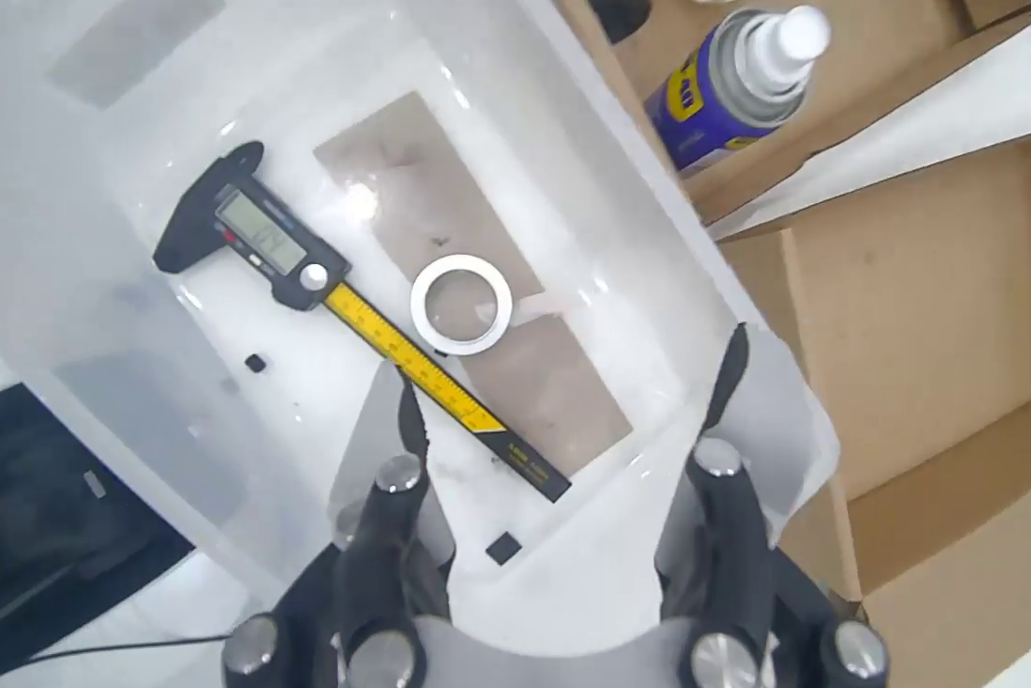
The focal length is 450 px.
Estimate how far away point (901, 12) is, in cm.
27.2
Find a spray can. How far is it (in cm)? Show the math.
Position in the image: (745, 82)
Edge pixels: (701, 43), (781, 123)
Size in the image = √((781 − 701)² + (123 − 43)²) = 113 px
Physical size ≈ 4.1 cm
Distance from the camera = focal length × physical size / size in the image = 450 × 4.1 / 113 = 16.3 cm
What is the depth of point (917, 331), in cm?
30.7
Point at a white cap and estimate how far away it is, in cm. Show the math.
Position in the image: (782, 51)
Edge pixels: (767, 21), (804, 79)
Size in the image = √((804 − 767)² + (79 − 21)²) = 69 px
Physical size ≈ 2.2 cm
Distance from the camera = focal length × physical size / size in the image = 450 × 2.2 / 69 = 14.3 cm
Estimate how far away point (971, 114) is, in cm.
29.9
